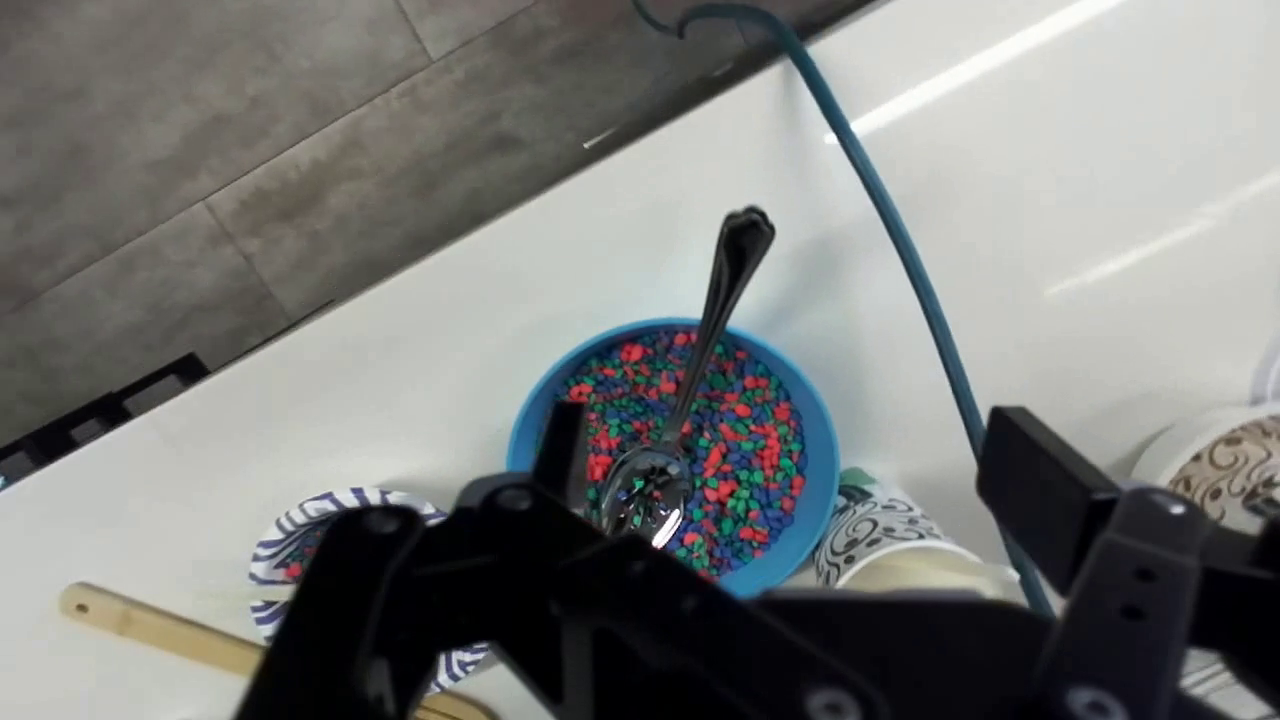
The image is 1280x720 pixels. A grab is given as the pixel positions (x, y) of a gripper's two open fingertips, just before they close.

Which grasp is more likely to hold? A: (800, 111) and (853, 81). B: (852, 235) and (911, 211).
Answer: B

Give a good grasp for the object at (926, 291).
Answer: [[854, 234], [909, 210]]

